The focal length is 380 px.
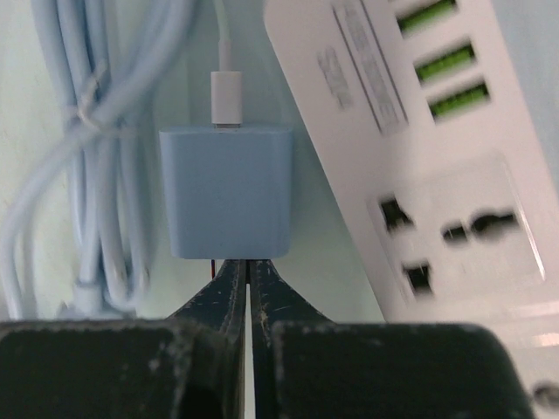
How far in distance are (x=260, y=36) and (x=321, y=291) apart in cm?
9.6

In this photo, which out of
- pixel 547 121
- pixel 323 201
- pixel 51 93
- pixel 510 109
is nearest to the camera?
pixel 510 109

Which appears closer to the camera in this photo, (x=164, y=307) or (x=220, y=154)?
(x=220, y=154)

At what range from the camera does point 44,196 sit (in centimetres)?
17.9

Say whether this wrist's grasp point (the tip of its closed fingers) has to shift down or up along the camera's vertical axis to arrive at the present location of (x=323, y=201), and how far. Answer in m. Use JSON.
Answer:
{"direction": "up", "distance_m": 0.021}

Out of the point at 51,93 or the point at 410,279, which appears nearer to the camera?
the point at 410,279

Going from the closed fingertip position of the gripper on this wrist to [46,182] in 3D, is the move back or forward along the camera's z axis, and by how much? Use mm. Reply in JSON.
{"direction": "forward", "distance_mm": 27}

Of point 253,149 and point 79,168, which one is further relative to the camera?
point 79,168

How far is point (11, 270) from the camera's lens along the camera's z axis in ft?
0.659

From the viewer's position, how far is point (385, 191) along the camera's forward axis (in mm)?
101

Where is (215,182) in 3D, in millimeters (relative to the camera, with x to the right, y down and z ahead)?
(-20, -9, 118)

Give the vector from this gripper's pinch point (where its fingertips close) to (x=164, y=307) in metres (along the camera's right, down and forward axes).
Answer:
(-0.042, 0.028, 0.024)

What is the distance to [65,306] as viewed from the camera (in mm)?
193

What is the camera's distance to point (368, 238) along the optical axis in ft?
0.348

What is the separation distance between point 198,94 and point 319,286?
87 mm

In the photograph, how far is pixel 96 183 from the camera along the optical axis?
14.7 cm

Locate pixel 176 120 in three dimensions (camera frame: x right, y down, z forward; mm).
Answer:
(-41, -35, 145)

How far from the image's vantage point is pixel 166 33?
0.129 meters

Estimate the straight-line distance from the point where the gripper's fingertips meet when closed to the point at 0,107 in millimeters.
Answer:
144

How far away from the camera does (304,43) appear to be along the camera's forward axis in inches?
3.82

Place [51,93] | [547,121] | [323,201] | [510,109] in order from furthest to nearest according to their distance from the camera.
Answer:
[51,93]
[323,201]
[547,121]
[510,109]

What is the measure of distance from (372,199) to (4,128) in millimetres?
181

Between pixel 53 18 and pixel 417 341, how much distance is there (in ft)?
0.550

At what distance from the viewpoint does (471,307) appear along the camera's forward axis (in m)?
0.103

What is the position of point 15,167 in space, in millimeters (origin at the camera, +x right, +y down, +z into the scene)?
(-135, -22, 180)

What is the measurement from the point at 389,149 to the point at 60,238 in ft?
0.545

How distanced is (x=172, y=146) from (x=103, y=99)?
47 mm
